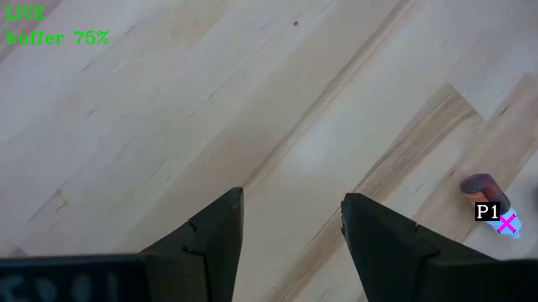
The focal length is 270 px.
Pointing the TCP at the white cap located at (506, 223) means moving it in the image down.
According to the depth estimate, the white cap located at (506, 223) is 173 mm from the camera.
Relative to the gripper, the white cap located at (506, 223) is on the right.
